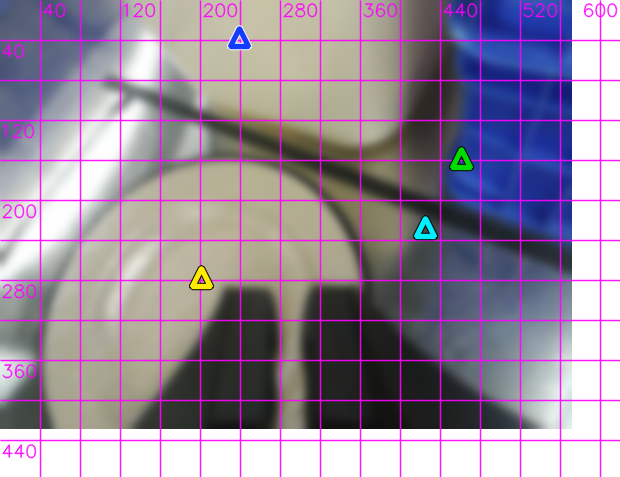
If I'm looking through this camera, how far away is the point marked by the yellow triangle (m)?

0.325 metres

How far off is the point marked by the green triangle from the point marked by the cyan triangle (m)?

0.061 metres

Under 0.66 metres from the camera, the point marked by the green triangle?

Yes

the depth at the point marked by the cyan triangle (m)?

0.339 metres

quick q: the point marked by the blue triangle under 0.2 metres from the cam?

No

